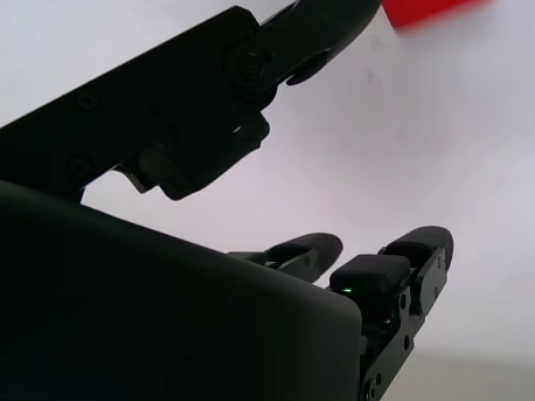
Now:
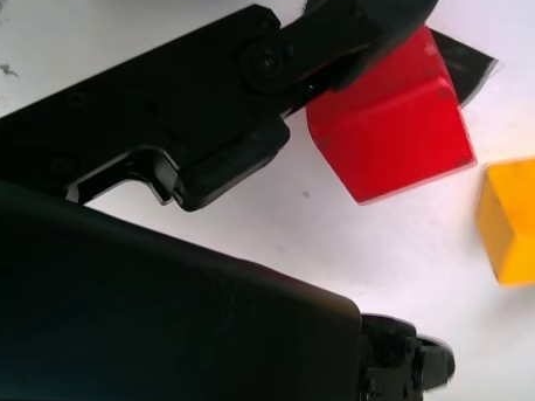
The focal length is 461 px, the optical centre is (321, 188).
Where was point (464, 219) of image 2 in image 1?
out of view
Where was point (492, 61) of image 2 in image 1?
out of view
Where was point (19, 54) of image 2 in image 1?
hidden
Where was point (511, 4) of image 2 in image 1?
out of view
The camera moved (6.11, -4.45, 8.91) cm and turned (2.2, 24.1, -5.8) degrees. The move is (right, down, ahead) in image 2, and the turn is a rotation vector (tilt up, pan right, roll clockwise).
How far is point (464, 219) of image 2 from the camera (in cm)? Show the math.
In image 1: out of view, so can't triangulate
Depth by eye ≈ 28.3 cm
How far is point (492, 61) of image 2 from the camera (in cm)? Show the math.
In image 1: out of view, so can't triangulate
Depth by eye ≈ 19.4 cm
